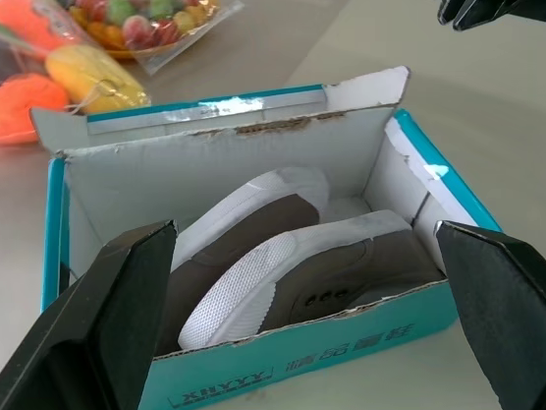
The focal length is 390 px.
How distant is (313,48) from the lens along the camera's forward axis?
462mm

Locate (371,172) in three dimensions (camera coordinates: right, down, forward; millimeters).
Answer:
(70, -23, 275)

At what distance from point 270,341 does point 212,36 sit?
1.286 ft

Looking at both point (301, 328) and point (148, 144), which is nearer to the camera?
point (301, 328)

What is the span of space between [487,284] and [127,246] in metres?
0.074

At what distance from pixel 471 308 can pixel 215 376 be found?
0.416ft

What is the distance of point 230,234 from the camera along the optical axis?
0.688 ft

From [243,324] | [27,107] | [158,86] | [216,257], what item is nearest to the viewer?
[243,324]

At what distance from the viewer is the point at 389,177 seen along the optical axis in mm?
255

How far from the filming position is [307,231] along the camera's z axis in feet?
0.608

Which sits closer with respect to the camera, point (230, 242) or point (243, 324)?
point (243, 324)

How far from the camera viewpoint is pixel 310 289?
0.186 metres

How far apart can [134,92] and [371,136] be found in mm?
203

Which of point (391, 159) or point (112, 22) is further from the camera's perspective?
point (112, 22)

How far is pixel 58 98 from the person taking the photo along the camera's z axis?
304 mm

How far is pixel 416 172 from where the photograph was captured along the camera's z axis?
0.226 meters

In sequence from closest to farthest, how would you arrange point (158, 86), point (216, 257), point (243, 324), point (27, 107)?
point (243, 324), point (216, 257), point (27, 107), point (158, 86)

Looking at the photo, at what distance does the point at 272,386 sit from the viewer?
213 millimetres

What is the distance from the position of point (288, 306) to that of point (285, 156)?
0.102 metres

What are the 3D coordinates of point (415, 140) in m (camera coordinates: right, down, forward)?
(0.085, -0.038, 0.229)

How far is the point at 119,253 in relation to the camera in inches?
2.95

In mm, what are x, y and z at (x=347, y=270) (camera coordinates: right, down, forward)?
(37, 33, 194)

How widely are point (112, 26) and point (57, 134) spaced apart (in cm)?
23.0
